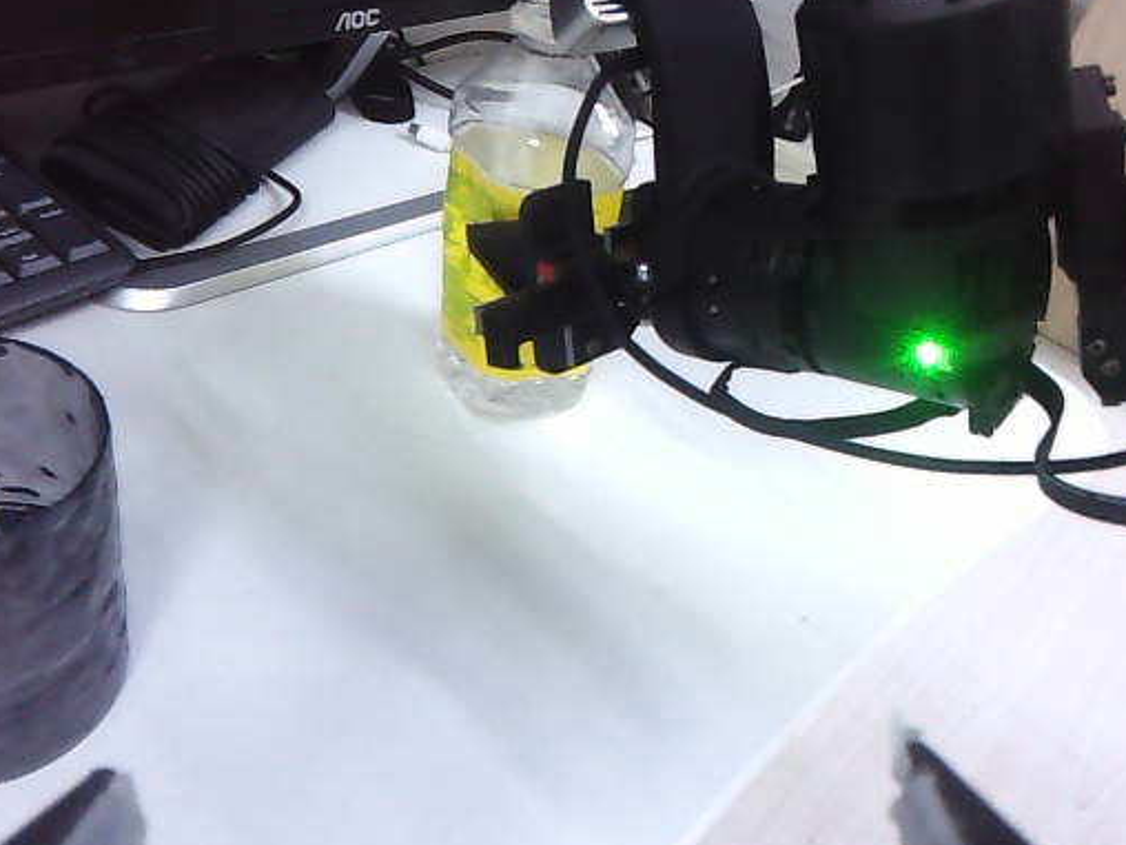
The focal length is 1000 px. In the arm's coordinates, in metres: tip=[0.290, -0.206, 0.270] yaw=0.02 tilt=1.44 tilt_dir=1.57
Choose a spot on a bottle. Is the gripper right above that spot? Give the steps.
Bottle: pixel (466, 196)
Where the gripper would land: below the picture
Gap right in the picture ≈ -0.030 m
Gap up in the picture ≈ 0.264 m
Picture right, in the arm's axes = (cos(yaw), sin(yaw)) = (cos(0.02), sin(0.02)) = (1.000, 0.020)
Picture up, in the arm's axes = (-sin(yaw), cos(yaw)) = (-0.020, 1.000)
Move = gap right × picture right + gap up × picture up = -0.030 × (1.000, 0.020) + 0.264 × (-0.020, 1.000) = (-0.035, 0.263) m
Goal = tip + move = (0.290, -0.206) + (-0.035, 0.263) = (0.255, 0.057) m
Length of the move = √((-0.035)² + 0.263²) = 0.265 m
Lined up (within 0.02 m)? 0.265 ≥ 0.02, so no
